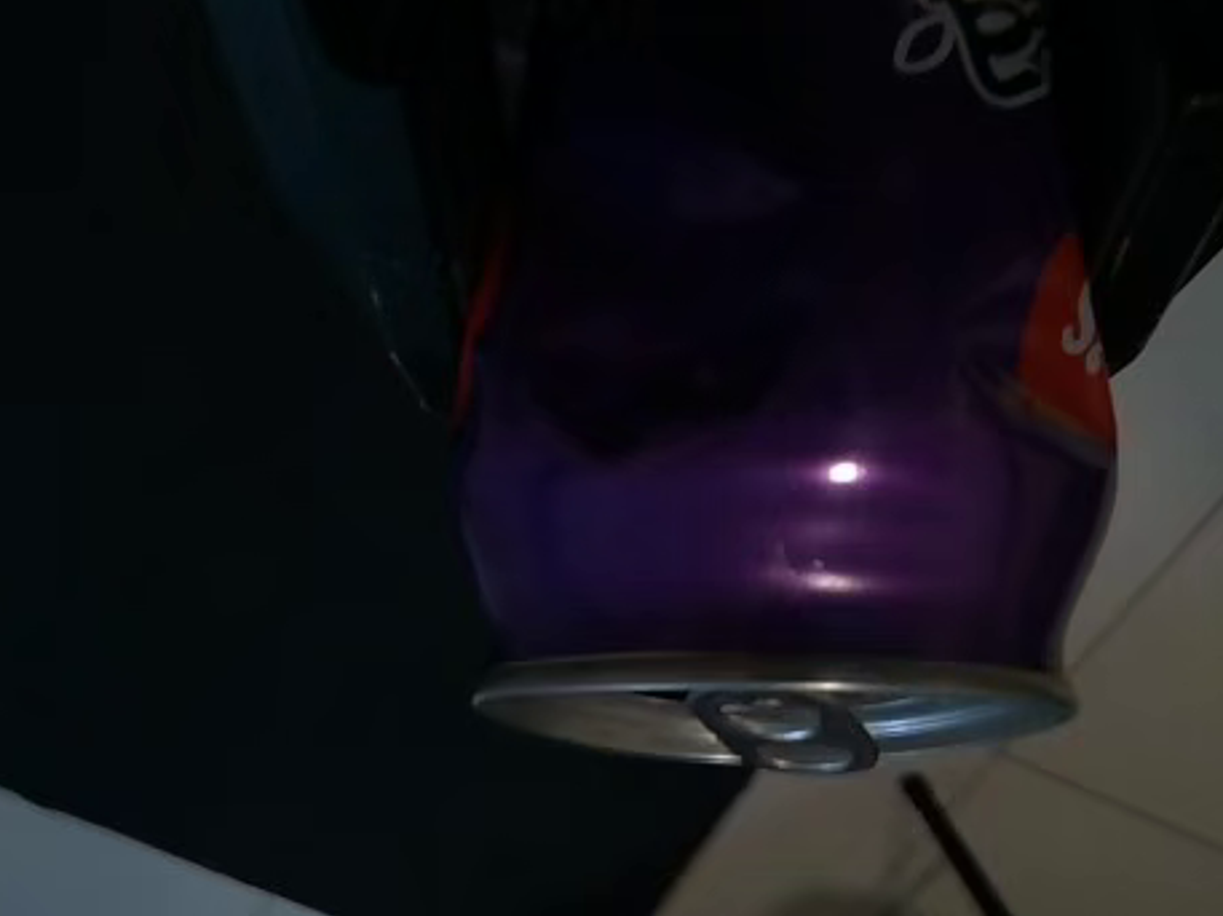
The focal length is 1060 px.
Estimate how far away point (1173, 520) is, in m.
0.762
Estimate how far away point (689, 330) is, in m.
0.071
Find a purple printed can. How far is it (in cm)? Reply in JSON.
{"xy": [790, 472], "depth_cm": 6.6}
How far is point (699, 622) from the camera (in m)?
0.068
